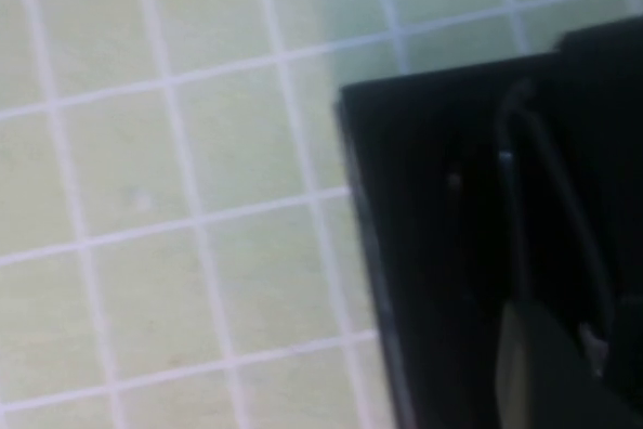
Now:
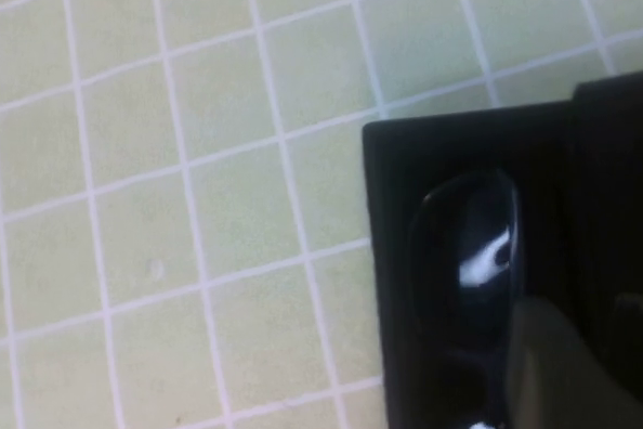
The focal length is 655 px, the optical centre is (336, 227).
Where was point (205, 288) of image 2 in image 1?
[199, 224]
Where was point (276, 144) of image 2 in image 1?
[275, 65]
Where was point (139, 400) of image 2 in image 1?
[128, 344]
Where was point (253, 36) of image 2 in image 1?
out of view
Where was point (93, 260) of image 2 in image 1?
[62, 187]
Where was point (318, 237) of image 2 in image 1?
[327, 174]
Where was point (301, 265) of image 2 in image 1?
[307, 205]
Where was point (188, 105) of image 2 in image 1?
[170, 6]
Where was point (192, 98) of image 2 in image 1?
out of view
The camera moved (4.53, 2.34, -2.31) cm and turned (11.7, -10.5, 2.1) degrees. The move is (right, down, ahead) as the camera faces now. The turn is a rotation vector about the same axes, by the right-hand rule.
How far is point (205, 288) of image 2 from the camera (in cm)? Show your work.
Same point in image 1: (199, 224)
Lens distortion: small
Corrected for the turn = (199, 224) rotated by (-11.7, 10.5, -2.1) degrees = (322, 361)
Parallax in x = 322 − 205 = 117 px
Pixels from centre = 322 − 336 = -14 px
Depth = (focal length × move right − pixels from centre × move ahead) ÷ parallax = (655 × 4.53 − (-14) × (-2.31)) ÷ 117 = (2967.15 − 32.34) ÷ 117 = 2934.81 ÷ 117 = 25.1 cm
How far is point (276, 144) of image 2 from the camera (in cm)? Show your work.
Same point in image 1: (275, 65)
Lens distortion: small
Corrected for the turn = (275, 65) rotated by (-11.7, 10.5, -2.1) degrees = (392, 202)
Parallax in x = 392 − 276 = 116 px
Pixels from centre = 392 − 336 = 56 px
Depth = (focal length × move right − pixels from centre × move ahead) ÷ parallax = (655 × 4.53 − 56 × (-2.31)) ÷ 116 = (2967.15 − (-129.36)) ÷ 116 = 3096.51 ÷ 116 = 26.7 cm
